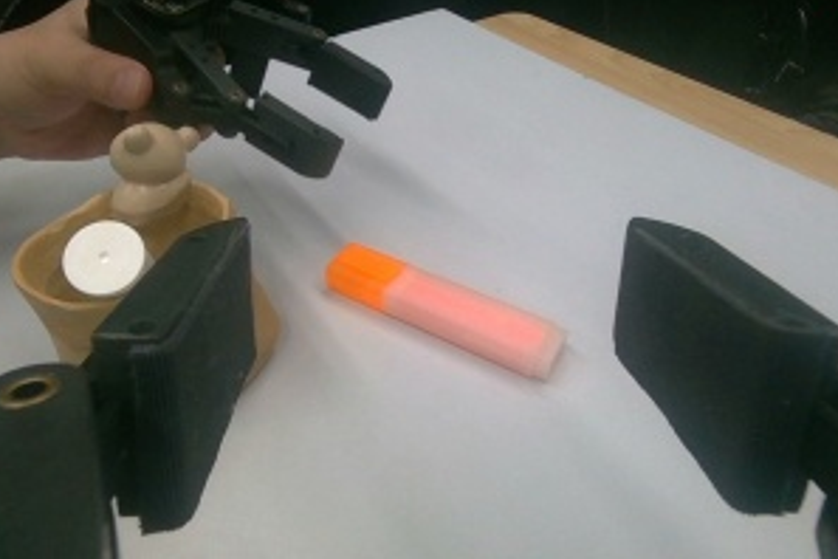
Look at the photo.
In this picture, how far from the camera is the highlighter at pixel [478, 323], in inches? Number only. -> 10.3
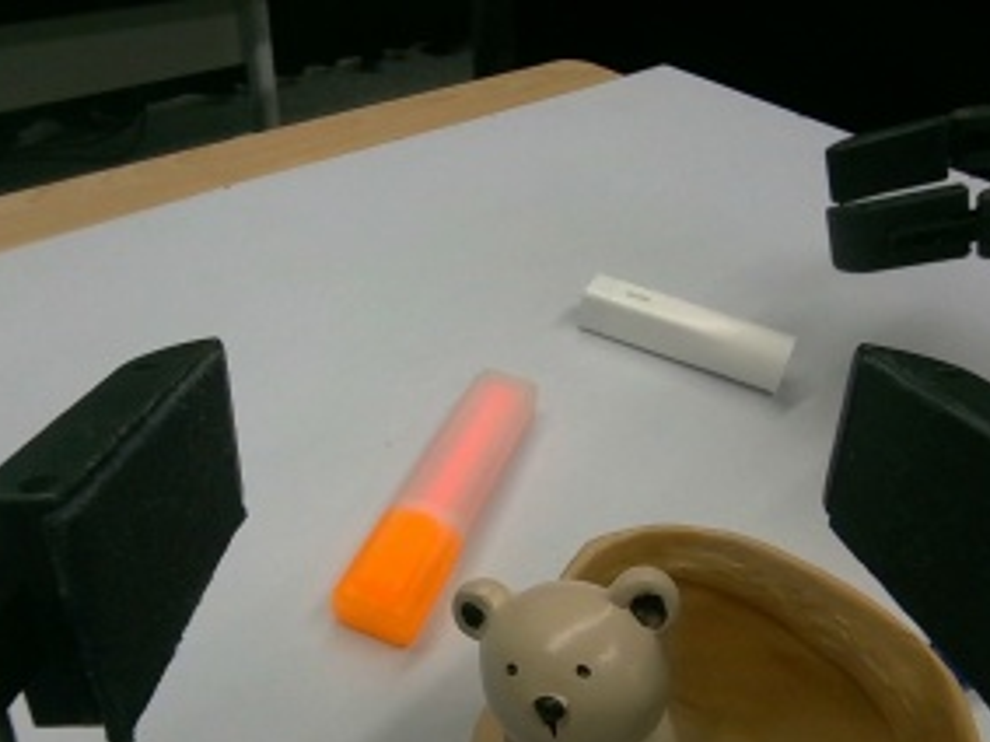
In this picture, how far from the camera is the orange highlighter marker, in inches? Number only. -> 8.4
